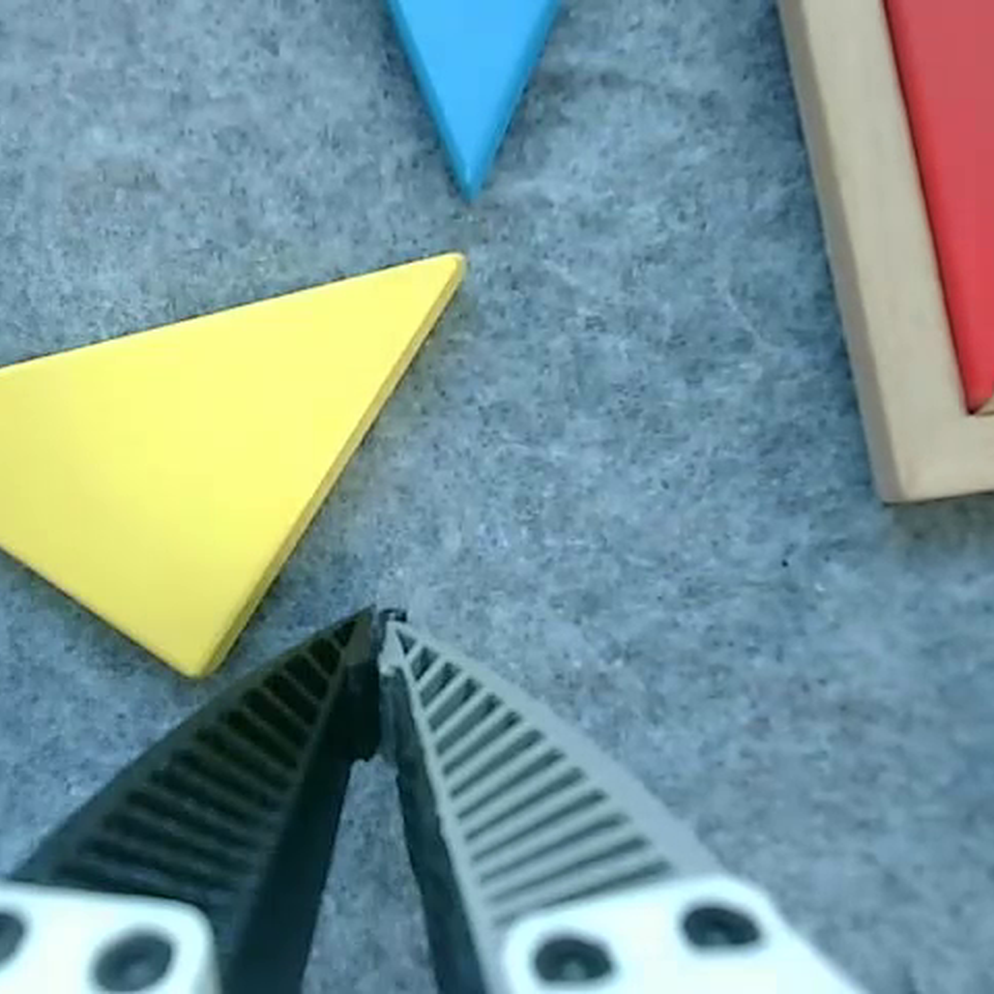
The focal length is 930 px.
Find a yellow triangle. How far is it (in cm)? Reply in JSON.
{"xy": [164, 464], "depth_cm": 12.4}
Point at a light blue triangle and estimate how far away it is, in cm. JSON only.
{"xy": [471, 65], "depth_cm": 12.3}
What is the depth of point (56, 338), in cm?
13.6
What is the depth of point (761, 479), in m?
0.125
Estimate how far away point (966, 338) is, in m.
0.114
